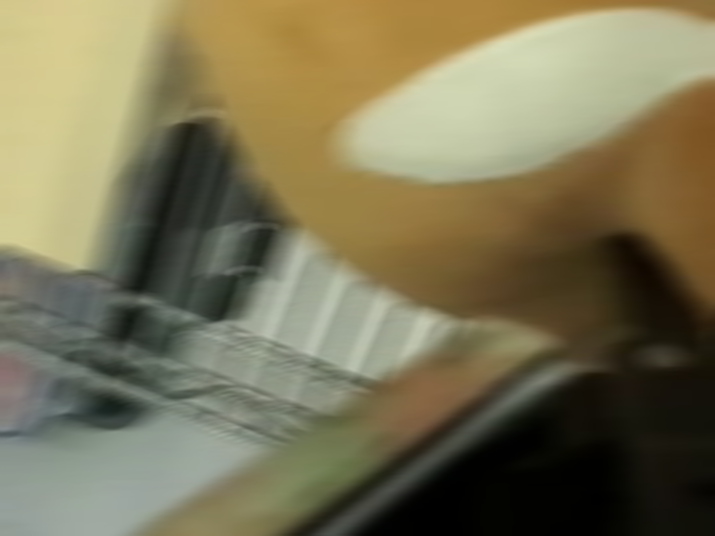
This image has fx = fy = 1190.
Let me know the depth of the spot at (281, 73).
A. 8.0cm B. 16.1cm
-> B
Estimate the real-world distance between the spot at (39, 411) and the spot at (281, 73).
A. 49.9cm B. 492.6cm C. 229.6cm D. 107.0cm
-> D
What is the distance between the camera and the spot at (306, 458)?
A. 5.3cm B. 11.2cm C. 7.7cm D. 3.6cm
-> B
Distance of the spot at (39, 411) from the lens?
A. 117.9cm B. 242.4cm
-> A
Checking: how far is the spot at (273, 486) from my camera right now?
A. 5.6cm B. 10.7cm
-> B
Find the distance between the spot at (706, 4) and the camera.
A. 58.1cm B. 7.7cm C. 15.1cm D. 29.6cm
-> C
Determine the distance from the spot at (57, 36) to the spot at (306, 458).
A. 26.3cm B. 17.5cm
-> A
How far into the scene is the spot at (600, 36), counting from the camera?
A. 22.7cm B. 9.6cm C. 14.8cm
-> C
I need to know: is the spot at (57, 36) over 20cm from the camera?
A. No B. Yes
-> B
